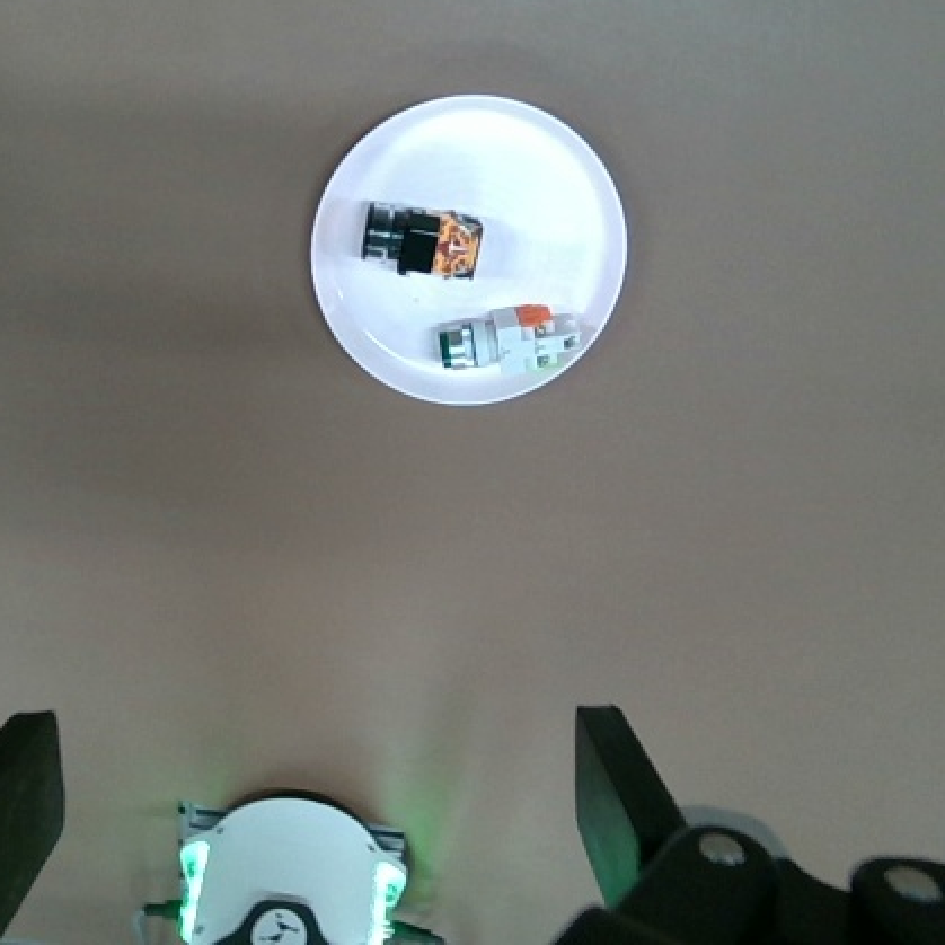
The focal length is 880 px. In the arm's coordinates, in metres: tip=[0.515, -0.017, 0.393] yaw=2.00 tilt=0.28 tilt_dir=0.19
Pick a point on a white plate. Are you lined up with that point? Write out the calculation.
White plate: at (488, 156)
Spot straight below the gripper: (393, 265)
Error right in the picture ≈ 0.054 m
Error up in the picture ≈ 0.059 m
Picture right, in the arm's axes = (cos(yaw), sin(yaw)) = (cos(2.00), sin(2.00)) = (-0.416, 0.909)
Picture up, in the arm's axes = (-sin(yaw), cos(yaw)) = (-0.909, -0.416)
Move = error right × picture right + error up × picture up = 0.054 × (-0.416, 0.909) + 0.059 × (-0.909, -0.416) = (-0.076, 0.025) m
Goal = tip + move = (0.515, -0.017) + (-0.076, 0.025) = (0.439, 0.008) m
Length of the move = √((-0.076)² + 0.025²) = 0.080 m
Lined up (within 0.02 m)? 0.080 ≥ 0.02, so no
